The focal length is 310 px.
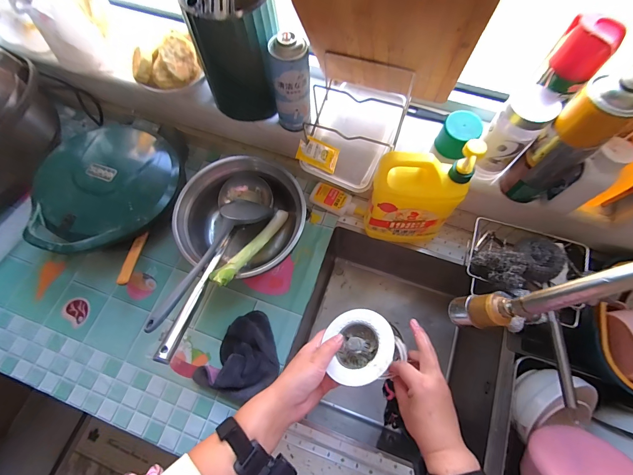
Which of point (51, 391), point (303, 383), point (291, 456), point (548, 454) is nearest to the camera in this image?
point (303, 383)

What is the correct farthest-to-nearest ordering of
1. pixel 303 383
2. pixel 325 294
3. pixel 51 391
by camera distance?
pixel 325 294, pixel 51 391, pixel 303 383

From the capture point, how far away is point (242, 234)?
659mm

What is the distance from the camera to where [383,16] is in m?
0.383

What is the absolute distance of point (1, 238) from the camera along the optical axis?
0.734 meters

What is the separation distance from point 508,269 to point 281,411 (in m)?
0.386

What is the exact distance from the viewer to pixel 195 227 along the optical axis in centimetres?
64.8

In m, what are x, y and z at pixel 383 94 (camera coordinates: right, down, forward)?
(0.140, -0.298, 0.655)

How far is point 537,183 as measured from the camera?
515mm

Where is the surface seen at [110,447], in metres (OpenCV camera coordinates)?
(-0.859, 0.875, 1.311)

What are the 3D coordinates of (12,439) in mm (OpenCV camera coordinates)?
(-1193, 791, 1232)

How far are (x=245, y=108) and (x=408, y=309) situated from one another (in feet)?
2.110

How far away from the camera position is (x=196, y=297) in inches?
20.50

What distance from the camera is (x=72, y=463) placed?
50.47 inches

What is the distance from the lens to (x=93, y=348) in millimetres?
653

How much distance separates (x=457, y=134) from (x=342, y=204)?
0.873 feet

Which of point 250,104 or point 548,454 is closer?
point 548,454

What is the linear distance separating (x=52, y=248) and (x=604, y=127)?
2.859 feet

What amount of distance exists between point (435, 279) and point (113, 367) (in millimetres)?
778

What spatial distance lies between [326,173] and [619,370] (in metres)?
0.580

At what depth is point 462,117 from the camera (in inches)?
22.18

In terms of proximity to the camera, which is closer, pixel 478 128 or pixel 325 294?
pixel 478 128

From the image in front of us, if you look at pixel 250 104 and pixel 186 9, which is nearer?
pixel 186 9
